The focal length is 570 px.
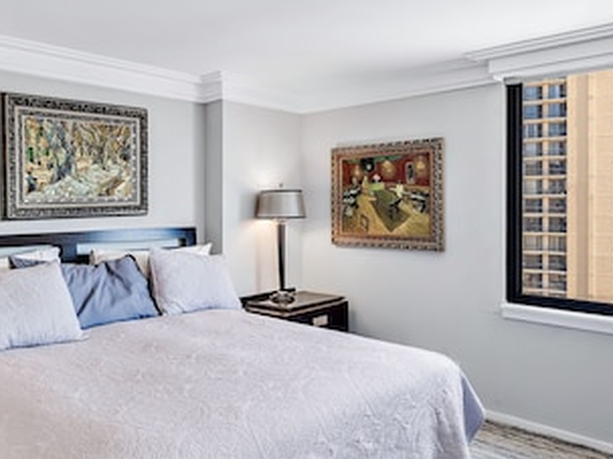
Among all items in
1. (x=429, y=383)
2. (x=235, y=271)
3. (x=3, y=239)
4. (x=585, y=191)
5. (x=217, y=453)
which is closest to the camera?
(x=217, y=453)

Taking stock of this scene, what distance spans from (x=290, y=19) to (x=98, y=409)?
7.00ft

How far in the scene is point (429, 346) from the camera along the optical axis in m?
4.32

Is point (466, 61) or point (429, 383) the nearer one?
point (429, 383)

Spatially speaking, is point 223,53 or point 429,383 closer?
point 429,383

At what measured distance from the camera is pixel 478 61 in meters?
3.88

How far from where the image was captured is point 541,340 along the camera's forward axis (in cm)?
385

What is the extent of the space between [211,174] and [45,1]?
1.98m

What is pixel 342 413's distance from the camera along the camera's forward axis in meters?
2.07

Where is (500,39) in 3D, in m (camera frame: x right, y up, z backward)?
(1.12, 1.13, -3.51)

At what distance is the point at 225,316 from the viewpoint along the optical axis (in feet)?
11.0

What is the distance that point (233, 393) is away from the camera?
2065 millimetres

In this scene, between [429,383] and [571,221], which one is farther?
[571,221]

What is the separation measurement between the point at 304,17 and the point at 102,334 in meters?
1.95

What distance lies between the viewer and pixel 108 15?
2769 millimetres

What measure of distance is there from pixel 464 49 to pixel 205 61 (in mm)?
1661

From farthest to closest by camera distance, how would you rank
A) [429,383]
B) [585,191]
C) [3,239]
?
[585,191] → [3,239] → [429,383]

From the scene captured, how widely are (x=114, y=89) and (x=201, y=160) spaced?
0.91 metres

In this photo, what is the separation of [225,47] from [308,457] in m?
2.48

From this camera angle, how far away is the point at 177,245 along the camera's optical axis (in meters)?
4.14

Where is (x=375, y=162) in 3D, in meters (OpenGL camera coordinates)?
(0.50, 0.53, -4.52)

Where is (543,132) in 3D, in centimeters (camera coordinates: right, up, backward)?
(150, 64, -391)

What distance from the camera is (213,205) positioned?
14.2 ft
